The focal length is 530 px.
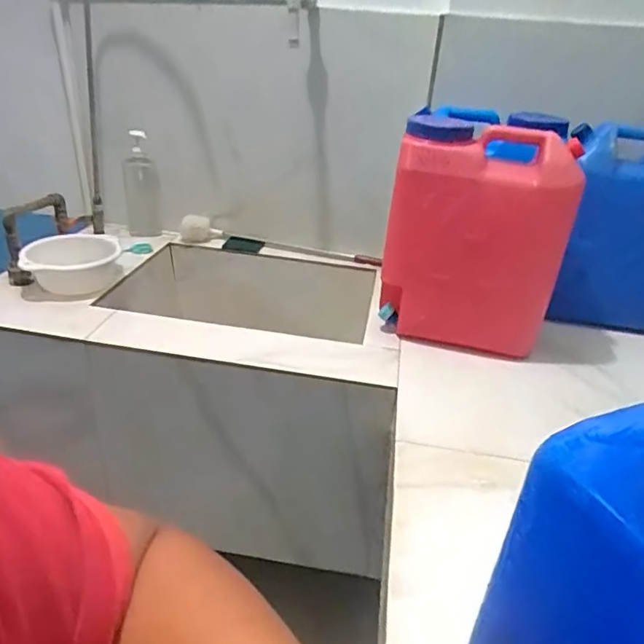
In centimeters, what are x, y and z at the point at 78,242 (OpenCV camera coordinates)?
(-58.0, -18.8, 125.7)

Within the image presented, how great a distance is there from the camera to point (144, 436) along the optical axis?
1130 mm

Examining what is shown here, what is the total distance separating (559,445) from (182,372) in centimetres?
85.4

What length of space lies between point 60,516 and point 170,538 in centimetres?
7.4

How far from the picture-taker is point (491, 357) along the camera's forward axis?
1.074 m

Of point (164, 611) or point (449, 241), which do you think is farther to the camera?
point (449, 241)

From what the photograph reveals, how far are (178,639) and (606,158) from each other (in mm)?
1114

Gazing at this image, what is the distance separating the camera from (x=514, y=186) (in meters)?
0.920

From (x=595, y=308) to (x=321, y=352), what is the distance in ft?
2.011

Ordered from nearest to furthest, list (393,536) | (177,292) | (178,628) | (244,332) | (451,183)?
(178,628), (393,536), (451,183), (244,332), (177,292)

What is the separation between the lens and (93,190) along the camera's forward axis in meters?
1.495

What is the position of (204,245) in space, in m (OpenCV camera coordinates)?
(-0.340, -0.220, 1.526)

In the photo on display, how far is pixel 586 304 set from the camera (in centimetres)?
115.1

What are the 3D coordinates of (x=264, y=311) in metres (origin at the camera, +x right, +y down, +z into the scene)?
(-0.161, -0.030, 1.482)

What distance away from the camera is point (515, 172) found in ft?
3.025

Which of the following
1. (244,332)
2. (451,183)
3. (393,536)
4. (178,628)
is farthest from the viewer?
(244,332)

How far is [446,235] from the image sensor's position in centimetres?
98.4

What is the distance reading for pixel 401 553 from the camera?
2.157 feet

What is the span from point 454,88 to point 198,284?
32.51 inches

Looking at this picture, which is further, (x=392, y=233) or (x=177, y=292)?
(x=177, y=292)

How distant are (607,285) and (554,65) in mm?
567

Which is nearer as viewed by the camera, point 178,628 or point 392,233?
point 178,628

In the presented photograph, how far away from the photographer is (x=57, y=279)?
1.165 meters
